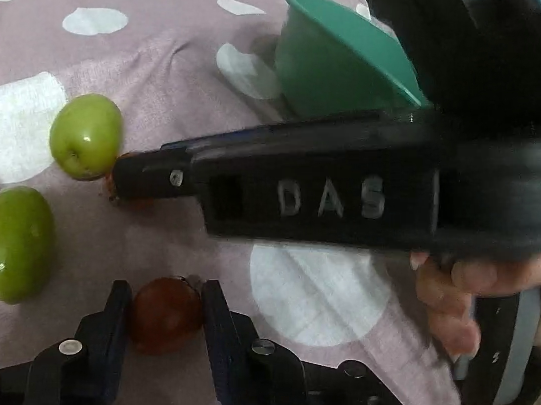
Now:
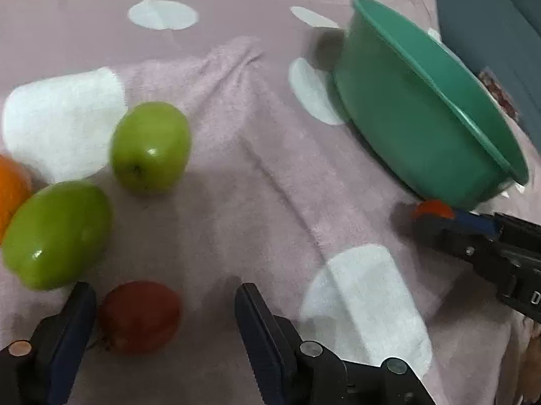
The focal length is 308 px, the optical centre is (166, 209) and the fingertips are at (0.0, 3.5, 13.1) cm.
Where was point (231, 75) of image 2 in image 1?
[160, 64]
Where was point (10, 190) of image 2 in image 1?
out of view
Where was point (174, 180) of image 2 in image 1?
[111, 160]
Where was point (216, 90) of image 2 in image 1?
[148, 79]
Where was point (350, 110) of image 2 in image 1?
[280, 87]
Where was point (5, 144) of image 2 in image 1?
out of view
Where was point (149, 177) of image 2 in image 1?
[87, 160]
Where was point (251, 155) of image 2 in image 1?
[185, 135]
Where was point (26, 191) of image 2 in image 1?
out of view
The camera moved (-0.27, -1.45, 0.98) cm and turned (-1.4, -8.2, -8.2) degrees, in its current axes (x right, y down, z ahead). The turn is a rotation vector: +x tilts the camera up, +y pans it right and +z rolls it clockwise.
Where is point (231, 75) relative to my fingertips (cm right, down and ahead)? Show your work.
Same point in image 1: (160, 64)
Lens distortion: noticeable, but triangulation still works here
With the camera's turn undone = (160, 64) rotated by (1.4, 8.2, 8.2) degrees = (226, 57)
Shift in y = 57 − 75 = -18 px
Pixels from centre = 57 − 209 = -152 px
Depth = (focal length × move down − pixels from centre × move ahead) / shift = (308 × (-1.45) − (-152) × 0.98) / (-18) = (-446.6 − (-148.96)) / (-18) = -297.64 / (-18) = 16.5 cm
Right of the camera ≈ 3.8 cm
Down from the camera ≈ -7.9 cm
From the fingertips = (right, down, depth) − fingertips = (3.8, -7.9, 16.5) − (0.0, 3.5, 13.1) = (3.8, -11.4, 3.4) cm
Between the fingers? no
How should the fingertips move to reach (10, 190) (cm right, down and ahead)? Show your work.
Same point in image 1: out of view, so can't triangulate
Estimated depth ≈ 11.4 cm
Right of the camera ≈ -6.4 cm
Down from the camera ≈ -0.8 cm
From the fingertips = (right, down, depth) − fingertips = (-6.4, -0.8, 11.4) − (0.0, 3.5, 13.1) = (-6.4, -4.3, -1.7) cm
Between the fingers? no
